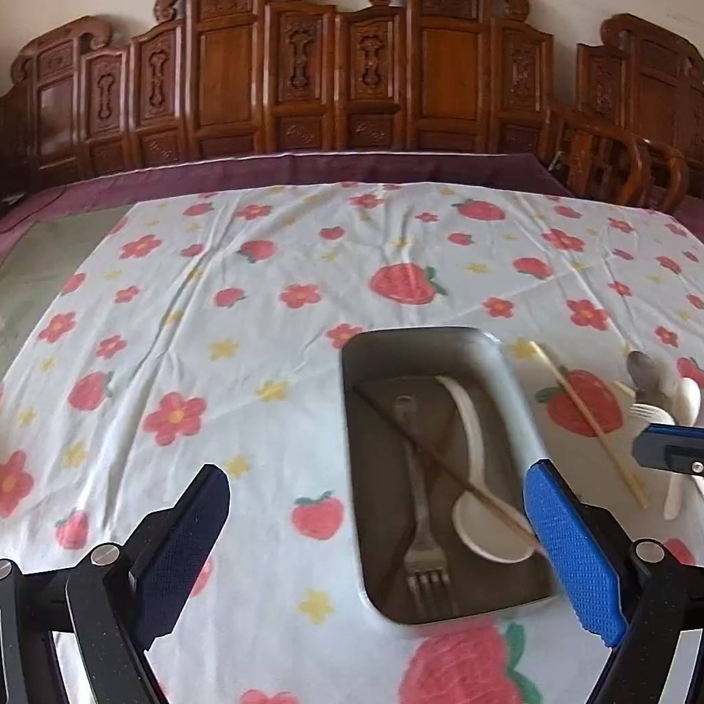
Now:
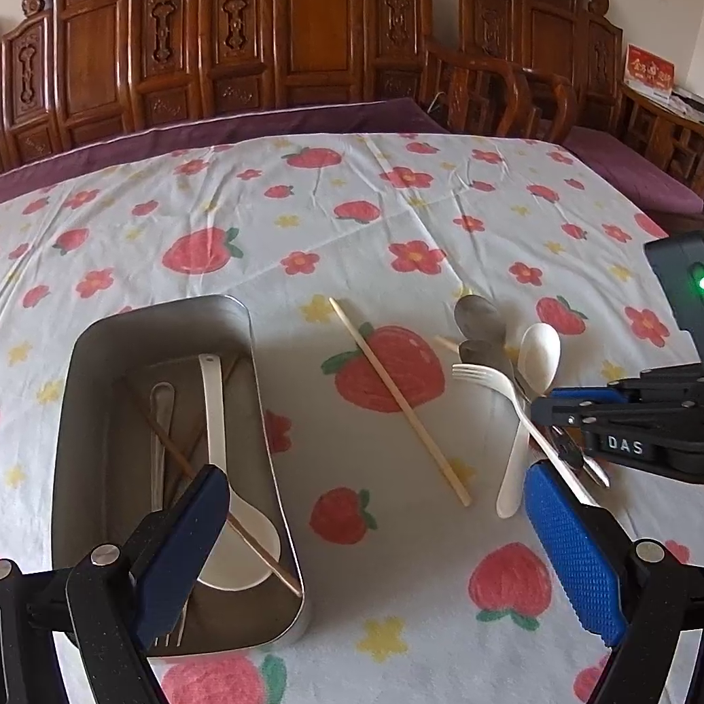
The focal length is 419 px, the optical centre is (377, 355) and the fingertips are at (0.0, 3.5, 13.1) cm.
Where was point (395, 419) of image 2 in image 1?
[593, 442]
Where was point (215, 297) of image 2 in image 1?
[464, 329]
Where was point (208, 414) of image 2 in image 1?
[464, 426]
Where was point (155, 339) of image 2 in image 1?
[403, 357]
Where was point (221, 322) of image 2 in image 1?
[464, 350]
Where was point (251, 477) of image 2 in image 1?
[494, 477]
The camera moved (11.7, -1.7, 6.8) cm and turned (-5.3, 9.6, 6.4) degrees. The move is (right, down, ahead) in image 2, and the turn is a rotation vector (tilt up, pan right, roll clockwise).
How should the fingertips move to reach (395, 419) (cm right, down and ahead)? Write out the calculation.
In image 1: (593, 442)
Lens distortion: too large to triangulate
Depth ≈ 27.0 cm
Right of the camera = (x - centre x) · depth / focal length = (395 - 377) · 27.0 / 419 = 1.2 cm
Down from the camera = (y - centre y) · depth / focal length = (419 - 355) · 27.0 / 419 = 4.1 cm
Offset = (right, down, depth) - fingertips = (1.2, 4.1, 27.0) - (0.0, 3.5, 13.1) = (1.2, 0.6, 13.9) cm
Would closing now pinch that exact spot? no
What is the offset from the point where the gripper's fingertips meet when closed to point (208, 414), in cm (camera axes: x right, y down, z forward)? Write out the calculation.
In image 1: (464, 426)
Lens distortion: too large to triangulate
Depth ≈ 23.7 cm
Right of the camera ≈ -10.3 cm
Down from the camera ≈ 3.6 cm
Offset = (right, down, depth) - fingertips = (-10.3, 3.6, 23.7) - (0.0, 3.5, 13.1) = (-10.3, 0.1, 10.6) cm
Would closing now pinch that exact spot? no
